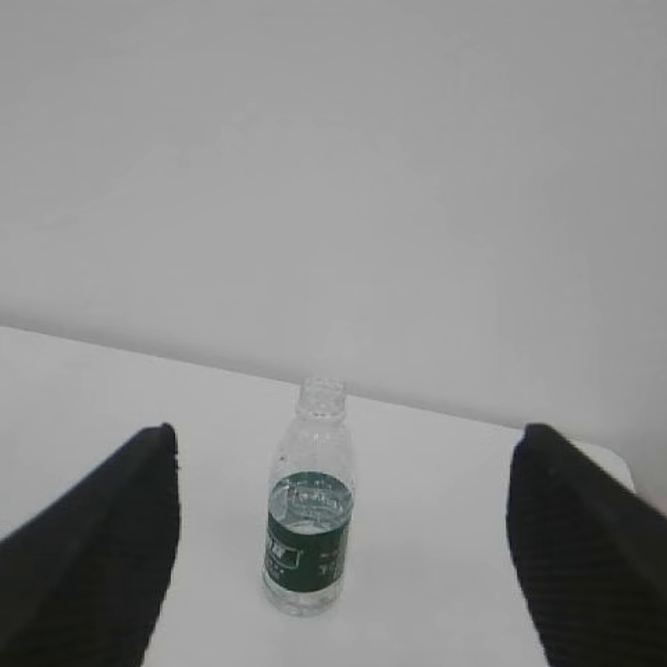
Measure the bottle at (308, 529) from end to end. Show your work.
Physical size: about 16.0 cm
Endpoints: (303, 614), (319, 378)
Size in pixels = sqrt((319 - 303)^2 + (614 - 378)^2) = 237 px
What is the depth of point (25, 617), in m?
0.071
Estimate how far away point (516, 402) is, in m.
0.713
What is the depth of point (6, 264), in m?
0.740
